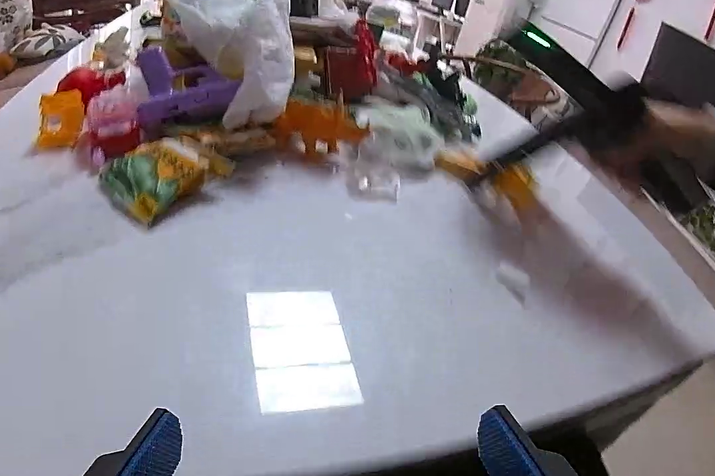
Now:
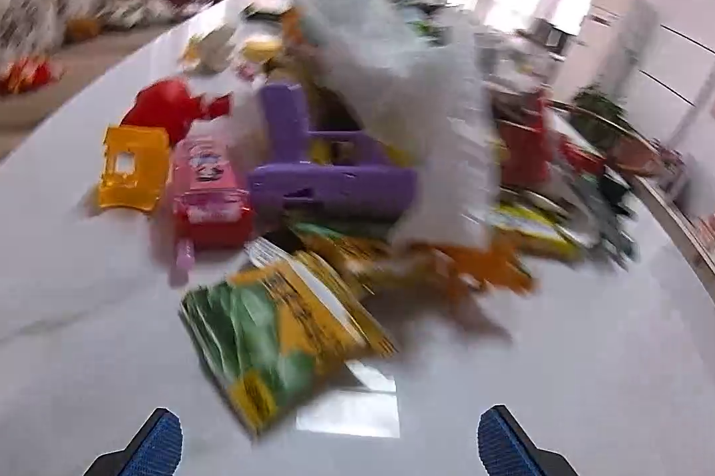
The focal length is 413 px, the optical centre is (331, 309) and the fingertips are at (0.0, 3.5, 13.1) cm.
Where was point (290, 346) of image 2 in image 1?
[164, 177]
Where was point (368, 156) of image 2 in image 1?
[214, 80]
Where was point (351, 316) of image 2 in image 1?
[202, 157]
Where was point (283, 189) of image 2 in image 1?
[159, 111]
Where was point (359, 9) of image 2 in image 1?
out of view
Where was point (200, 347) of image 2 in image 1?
[110, 194]
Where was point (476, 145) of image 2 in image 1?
[275, 49]
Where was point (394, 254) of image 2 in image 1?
[229, 127]
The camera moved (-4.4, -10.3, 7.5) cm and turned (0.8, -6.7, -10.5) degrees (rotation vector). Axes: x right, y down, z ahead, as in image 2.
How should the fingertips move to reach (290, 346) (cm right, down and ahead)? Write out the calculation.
In image 1: (164, 177)
Lens distortion: too large to triangulate
Depth by eye ≈ 15.5 cm
Right of the camera = (x - centre x) · depth / focal length = (290 - 331) · 15.5 / 413 = -1.5 cm
Down from the camera = (y - centre y) · depth / focal length = (346 - 309) · 15.5 / 413 = 1.4 cm
From the fingertips = (right, down, depth) - fingertips = (-1.5, 1.4, 15.5) - (0.0, 3.5, 13.1) = (-1.5, -2.1, 2.4) cm
If I closed now, would that point be between the fingertips? no
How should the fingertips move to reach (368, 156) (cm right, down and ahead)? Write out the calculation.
In image 1: (214, 80)
Lens distortion: too large to triangulate
Depth by eye ≈ 20.8 cm
Right of the camera ≈ 2.0 cm
Down from the camera ≈ -8.1 cm
From the fingertips = (right, down, depth) - fingertips = (2.0, -8.1, 20.8) - (0.0, 3.5, 13.1) = (2.0, -11.6, 7.7) cm
If I closed now, would that point be between the fingertips? no
